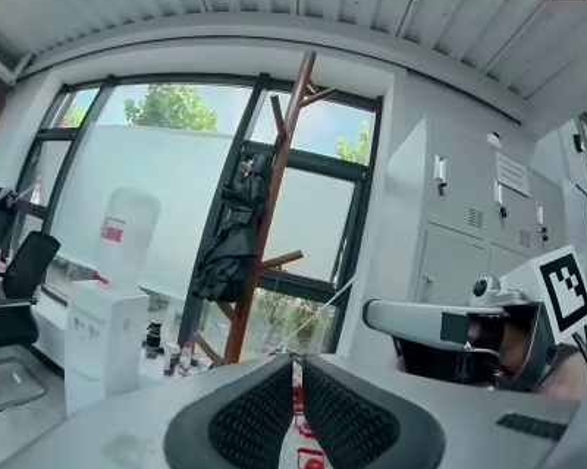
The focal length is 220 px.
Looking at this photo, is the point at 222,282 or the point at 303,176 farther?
the point at 303,176

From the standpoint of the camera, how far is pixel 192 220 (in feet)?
4.687

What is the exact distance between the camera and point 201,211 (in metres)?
1.437

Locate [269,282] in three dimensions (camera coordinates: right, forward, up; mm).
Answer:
(-150, 1341, -295)

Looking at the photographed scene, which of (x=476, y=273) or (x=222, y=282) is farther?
(x=476, y=273)

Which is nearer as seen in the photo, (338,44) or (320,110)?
(338,44)

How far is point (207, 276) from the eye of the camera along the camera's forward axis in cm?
33.3

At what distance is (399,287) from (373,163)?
1.015m

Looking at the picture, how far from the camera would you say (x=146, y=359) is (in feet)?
3.608

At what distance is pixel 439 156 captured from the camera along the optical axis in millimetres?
713

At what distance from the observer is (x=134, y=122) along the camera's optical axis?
62.89 inches

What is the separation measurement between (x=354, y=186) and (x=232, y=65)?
136.6 centimetres

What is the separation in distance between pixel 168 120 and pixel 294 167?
1145mm

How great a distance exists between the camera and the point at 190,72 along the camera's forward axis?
5.330 feet

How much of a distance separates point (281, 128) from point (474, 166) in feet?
2.547

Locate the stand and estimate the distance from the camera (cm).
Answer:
[267,224], 43.4 cm

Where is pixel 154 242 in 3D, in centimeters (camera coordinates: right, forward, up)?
(-97.6, 141.1, -4.9)

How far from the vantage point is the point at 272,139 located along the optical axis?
1.564 m

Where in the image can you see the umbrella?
(229, 239)
